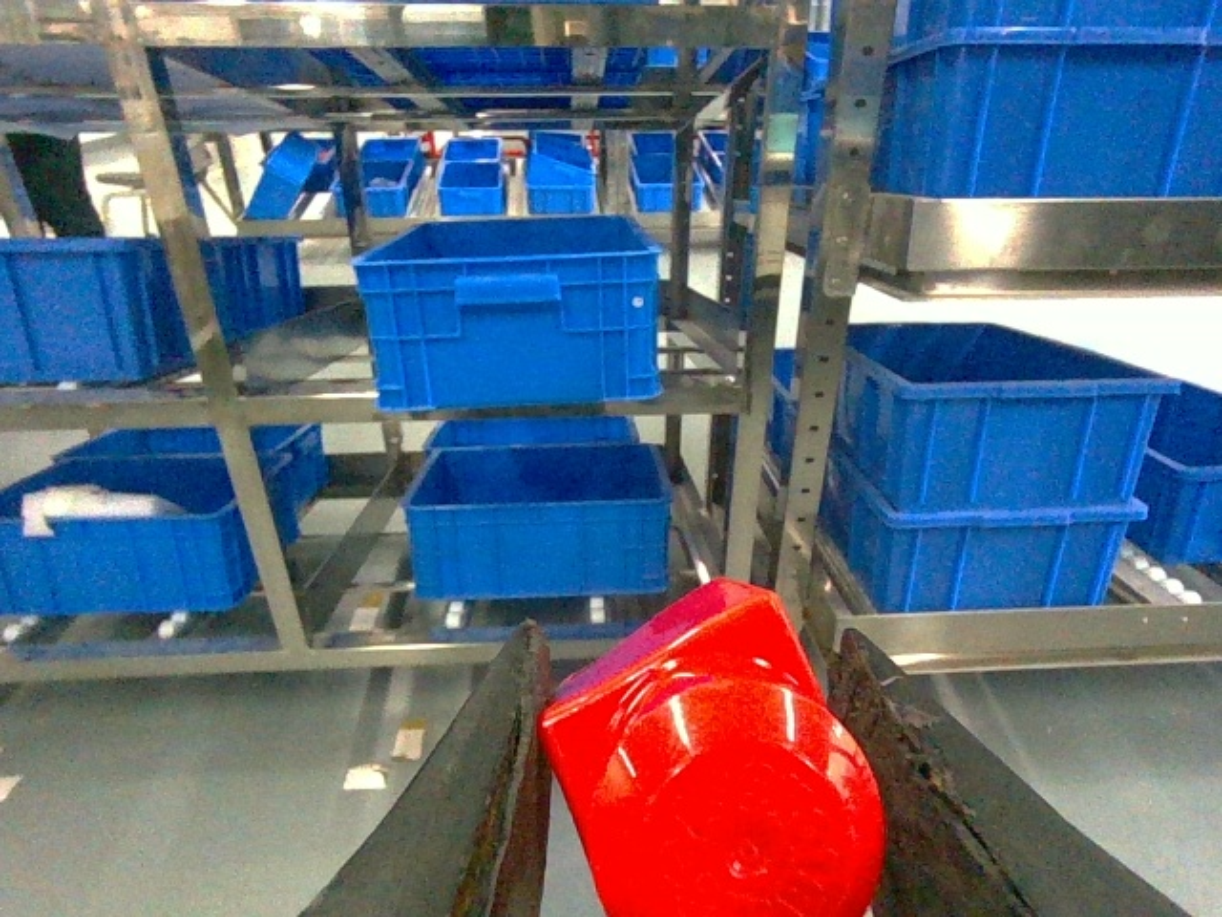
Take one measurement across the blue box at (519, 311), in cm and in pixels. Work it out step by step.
Actual size ≈ 30.7 cm
Edge pixels: (369, 318), (657, 305)
Size in pixels = √((657 - 369)² + (318 - 305)²) = 288 px
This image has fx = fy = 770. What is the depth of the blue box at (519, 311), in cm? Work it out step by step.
Depth = focal length · actual size / size in pixels = 770 · 30.7 / 288 = 82.1 cm
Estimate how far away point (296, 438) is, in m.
1.580
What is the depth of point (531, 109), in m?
1.232
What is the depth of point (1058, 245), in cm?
80.0
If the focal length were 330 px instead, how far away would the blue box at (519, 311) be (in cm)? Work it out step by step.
Depth = focal length · actual size / size in pixels = 330 · 30.7 / 288 = 35.2 cm
